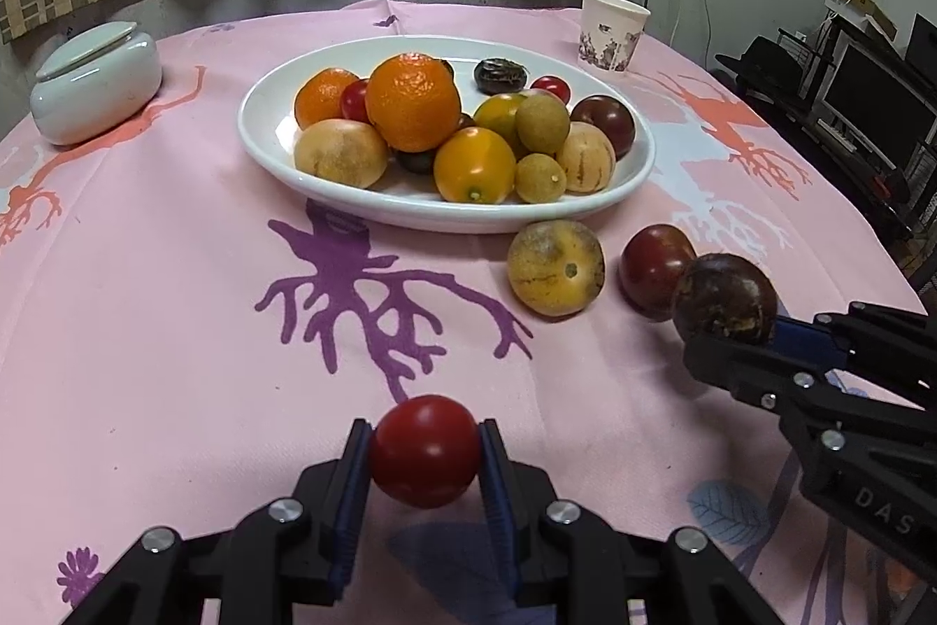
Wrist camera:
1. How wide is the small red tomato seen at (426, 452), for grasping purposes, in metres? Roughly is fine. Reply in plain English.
Edge to edge, the small red tomato seen at (426, 452) spans 0.03 metres.
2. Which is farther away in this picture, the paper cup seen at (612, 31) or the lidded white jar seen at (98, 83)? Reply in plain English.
Of the paper cup seen at (612, 31) and the lidded white jar seen at (98, 83), the one with the larger depth is the paper cup.
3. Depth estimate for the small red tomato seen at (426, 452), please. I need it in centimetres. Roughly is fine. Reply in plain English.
The z-distance from the camera to the small red tomato seen at (426, 452) is 10 centimetres.
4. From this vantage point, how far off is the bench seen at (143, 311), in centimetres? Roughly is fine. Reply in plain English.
Seen from the camera, the bench seen at (143, 311) lies at a depth of 16 centimetres.
